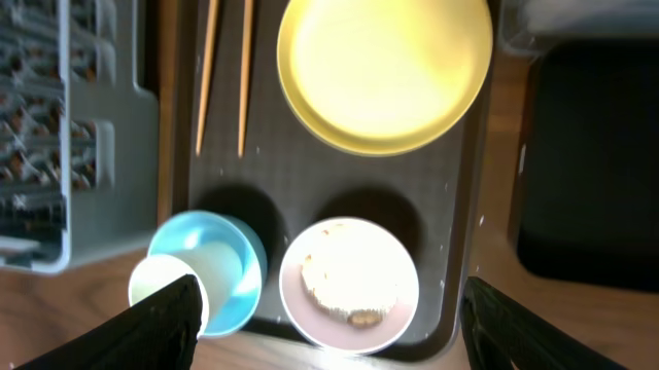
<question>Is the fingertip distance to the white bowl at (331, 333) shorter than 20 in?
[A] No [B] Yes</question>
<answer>B</answer>
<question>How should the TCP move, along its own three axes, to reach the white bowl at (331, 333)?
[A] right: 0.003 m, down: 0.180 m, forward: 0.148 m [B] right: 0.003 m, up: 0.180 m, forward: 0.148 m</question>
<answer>A</answer>
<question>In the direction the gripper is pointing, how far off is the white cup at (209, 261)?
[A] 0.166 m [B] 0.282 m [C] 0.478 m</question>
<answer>A</answer>
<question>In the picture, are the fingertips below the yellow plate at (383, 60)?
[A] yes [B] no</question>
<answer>A</answer>
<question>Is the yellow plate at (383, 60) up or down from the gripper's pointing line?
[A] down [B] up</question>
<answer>B</answer>
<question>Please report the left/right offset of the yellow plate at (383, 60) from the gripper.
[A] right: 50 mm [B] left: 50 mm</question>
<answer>A</answer>
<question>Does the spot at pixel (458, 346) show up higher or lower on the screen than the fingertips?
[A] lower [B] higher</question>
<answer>A</answer>
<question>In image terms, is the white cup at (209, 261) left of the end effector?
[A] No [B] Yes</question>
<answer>B</answer>
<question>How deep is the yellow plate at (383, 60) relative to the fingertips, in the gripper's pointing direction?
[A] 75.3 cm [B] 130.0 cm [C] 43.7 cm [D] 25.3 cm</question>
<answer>D</answer>
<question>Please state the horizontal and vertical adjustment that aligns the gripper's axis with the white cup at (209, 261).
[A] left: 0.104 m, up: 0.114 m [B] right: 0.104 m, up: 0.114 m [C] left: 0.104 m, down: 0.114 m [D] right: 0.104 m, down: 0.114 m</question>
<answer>C</answer>
